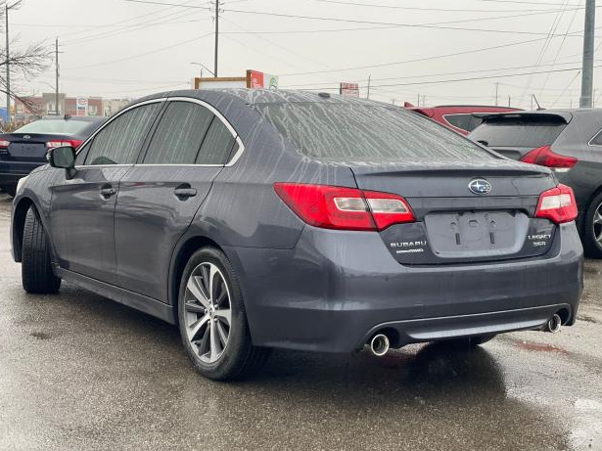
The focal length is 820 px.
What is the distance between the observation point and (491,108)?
1375 cm

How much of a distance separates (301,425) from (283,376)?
75cm

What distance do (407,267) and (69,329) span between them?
272 cm

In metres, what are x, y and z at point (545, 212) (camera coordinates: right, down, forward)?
(1.22, -0.06, 4.12)

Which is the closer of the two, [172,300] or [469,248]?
[469,248]

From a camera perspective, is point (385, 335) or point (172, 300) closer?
point (385, 335)

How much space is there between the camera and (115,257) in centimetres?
512

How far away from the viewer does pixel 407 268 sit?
3.67 m

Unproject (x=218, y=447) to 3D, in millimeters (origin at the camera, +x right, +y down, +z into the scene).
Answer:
(-337, 911, 3375)

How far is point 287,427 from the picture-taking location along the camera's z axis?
3.64 metres

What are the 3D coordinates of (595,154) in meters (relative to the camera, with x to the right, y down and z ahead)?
(3.13, -0.76, 8.73)

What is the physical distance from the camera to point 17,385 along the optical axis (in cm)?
419

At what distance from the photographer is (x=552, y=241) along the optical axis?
13.6 feet

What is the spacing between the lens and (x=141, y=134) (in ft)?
17.1

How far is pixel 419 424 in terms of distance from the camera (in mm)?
3713

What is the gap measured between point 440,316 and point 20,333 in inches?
115

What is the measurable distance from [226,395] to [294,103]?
64.7 inches

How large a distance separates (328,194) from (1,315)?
3.19 meters

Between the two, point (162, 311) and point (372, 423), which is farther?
point (162, 311)

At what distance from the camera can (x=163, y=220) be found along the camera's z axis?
454 cm

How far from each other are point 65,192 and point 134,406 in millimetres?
2417
